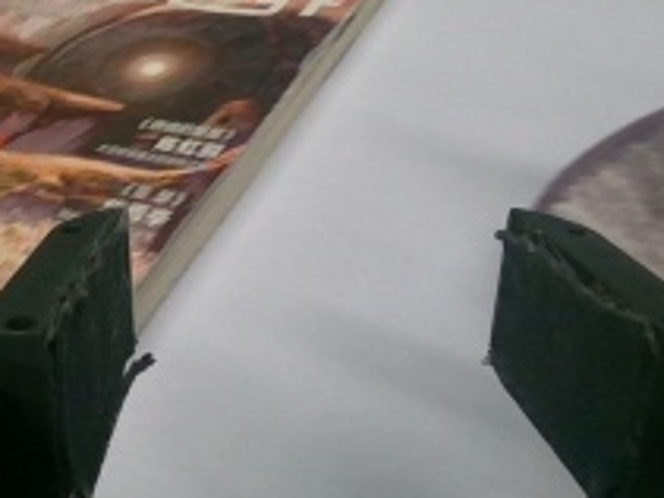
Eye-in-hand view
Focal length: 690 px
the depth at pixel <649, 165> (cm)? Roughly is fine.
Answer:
18 centimetres
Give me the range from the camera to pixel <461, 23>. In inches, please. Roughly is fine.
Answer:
12 inches
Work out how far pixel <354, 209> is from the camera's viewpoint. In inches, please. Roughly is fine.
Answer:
9 inches
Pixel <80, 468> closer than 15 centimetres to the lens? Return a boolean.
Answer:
true
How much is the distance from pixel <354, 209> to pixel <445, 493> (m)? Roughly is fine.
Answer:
0.10 metres
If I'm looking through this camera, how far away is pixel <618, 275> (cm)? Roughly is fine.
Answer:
9 centimetres
